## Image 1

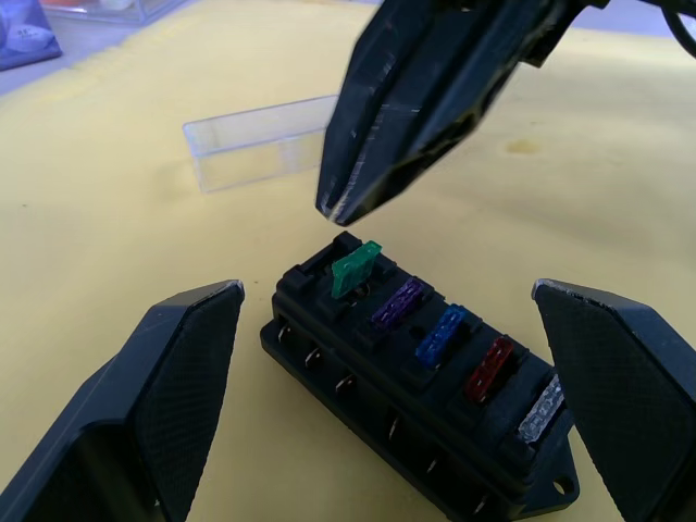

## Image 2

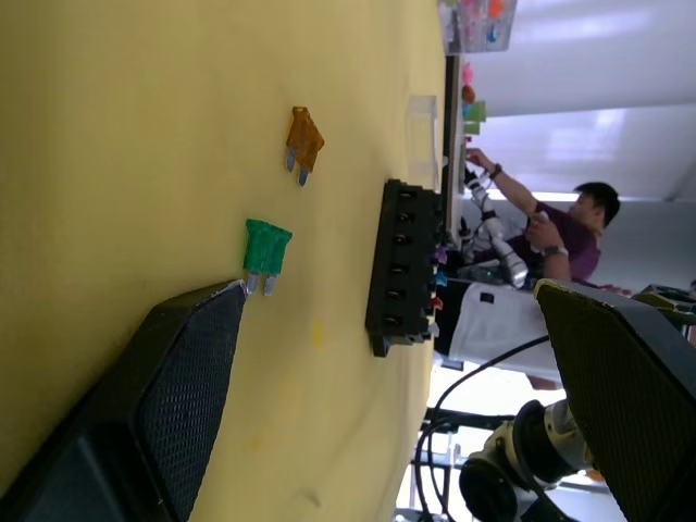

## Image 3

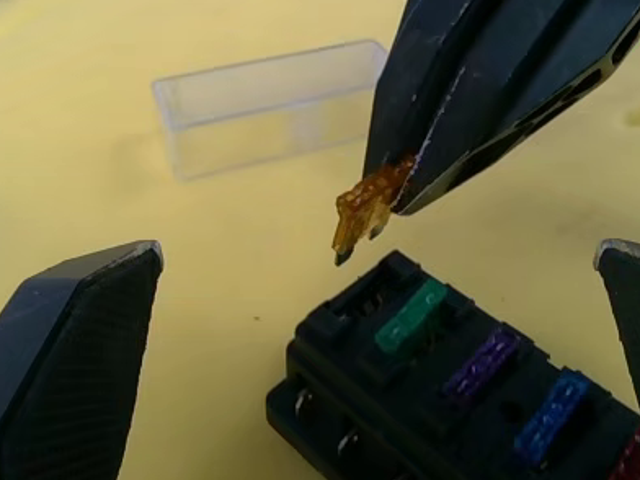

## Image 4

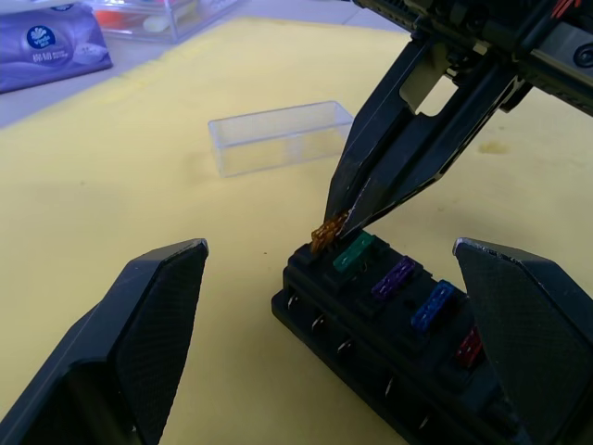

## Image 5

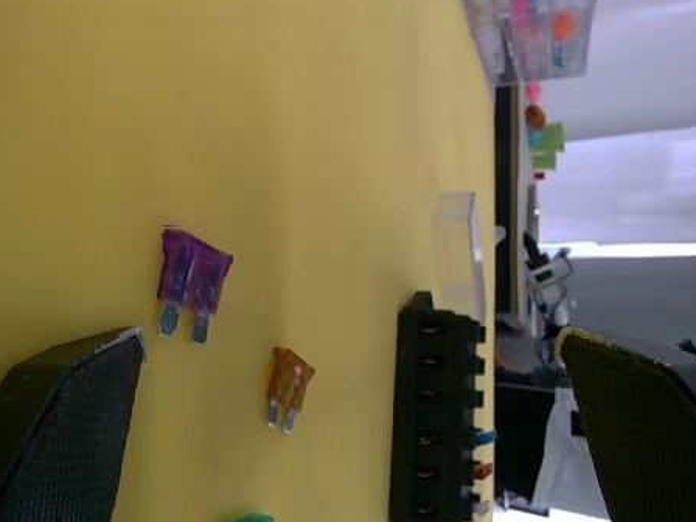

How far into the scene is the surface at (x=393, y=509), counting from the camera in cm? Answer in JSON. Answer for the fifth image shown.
{"result_cm": 25.8}
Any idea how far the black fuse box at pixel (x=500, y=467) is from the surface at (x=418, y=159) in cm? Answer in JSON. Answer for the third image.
{"result_cm": 5.7}
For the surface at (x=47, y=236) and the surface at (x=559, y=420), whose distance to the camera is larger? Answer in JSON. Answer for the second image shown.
{"result": "surface at (x=559, y=420)"}
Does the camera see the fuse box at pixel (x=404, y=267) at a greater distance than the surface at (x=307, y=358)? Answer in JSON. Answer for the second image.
{"result": true}
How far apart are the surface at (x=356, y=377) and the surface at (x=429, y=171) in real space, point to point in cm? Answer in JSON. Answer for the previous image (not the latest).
{"result_cm": 7.4}
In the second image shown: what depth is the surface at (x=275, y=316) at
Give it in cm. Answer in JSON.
{"result_cm": 12.4}
